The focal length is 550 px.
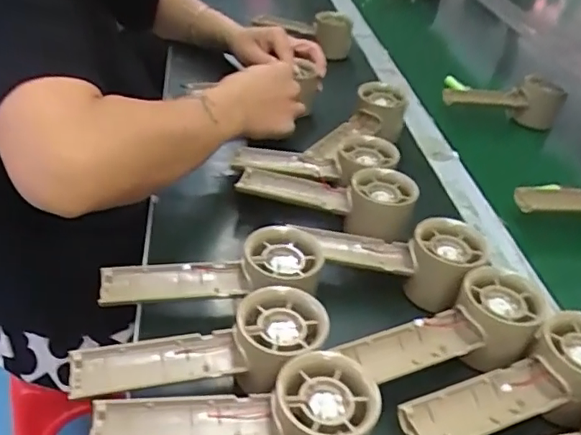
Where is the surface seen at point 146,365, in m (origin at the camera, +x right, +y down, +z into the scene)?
(-0.091, 0.093, 0.341)

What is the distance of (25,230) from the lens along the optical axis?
59.0 cm

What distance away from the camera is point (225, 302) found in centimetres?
42.1

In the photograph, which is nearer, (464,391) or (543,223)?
(464,391)

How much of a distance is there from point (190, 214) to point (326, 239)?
0.451 feet

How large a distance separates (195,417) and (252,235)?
14.2cm

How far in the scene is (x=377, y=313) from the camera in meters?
0.458

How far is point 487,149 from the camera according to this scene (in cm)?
77.1

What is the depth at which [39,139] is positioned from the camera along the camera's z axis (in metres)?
0.367

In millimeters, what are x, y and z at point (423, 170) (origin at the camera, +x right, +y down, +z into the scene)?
(152, -54, 638)

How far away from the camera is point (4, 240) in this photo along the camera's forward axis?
0.604 metres

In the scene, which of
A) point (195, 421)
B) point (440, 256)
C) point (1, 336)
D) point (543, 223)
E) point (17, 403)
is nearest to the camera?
point (195, 421)

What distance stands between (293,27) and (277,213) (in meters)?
0.432

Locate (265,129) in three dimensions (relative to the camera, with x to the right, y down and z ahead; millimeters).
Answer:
(-26, -91, 572)

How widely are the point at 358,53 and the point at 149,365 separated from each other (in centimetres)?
64.3

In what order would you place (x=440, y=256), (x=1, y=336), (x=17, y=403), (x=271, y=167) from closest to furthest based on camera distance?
(x=440, y=256) → (x=271, y=167) → (x=1, y=336) → (x=17, y=403)

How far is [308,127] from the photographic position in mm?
671

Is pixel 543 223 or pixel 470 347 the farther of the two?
pixel 543 223

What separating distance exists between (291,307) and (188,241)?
7.21 inches

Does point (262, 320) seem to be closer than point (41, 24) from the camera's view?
Yes

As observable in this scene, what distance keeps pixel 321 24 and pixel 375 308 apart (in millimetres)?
529

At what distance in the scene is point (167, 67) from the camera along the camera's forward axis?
90.5 centimetres

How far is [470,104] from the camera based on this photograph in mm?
741
